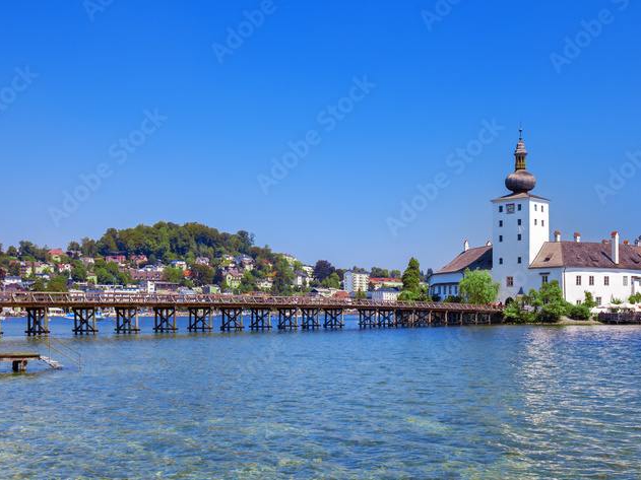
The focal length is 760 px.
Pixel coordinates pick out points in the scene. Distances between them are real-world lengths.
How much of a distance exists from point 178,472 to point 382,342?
143 ft

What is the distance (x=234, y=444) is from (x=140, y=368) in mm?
17762

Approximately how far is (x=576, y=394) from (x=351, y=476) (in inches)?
537

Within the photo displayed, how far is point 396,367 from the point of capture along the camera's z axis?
35.9 meters

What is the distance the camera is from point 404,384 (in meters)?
29.0

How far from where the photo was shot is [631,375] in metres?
31.0

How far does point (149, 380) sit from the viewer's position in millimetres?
30296

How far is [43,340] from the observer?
55378 millimetres

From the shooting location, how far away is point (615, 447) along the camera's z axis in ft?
55.9

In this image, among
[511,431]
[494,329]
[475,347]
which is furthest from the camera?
[494,329]

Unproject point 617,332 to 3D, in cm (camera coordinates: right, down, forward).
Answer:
(2774, 866, 6892)

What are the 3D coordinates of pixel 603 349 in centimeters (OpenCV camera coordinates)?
(1789, 694, 4658)

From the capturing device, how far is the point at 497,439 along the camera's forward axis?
59.6 ft

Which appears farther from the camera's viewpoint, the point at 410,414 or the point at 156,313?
the point at 156,313

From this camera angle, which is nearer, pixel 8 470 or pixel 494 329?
pixel 8 470

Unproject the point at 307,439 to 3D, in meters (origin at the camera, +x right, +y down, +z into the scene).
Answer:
(-0.31, 4.84, 18.35)

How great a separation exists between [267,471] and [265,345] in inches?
1467

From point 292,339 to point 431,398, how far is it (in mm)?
37368

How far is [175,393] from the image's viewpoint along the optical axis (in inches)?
1044

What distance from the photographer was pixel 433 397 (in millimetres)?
25306

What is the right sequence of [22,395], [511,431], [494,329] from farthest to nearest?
[494,329] > [22,395] > [511,431]

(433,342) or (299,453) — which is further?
(433,342)

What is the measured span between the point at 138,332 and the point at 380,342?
23.5 m
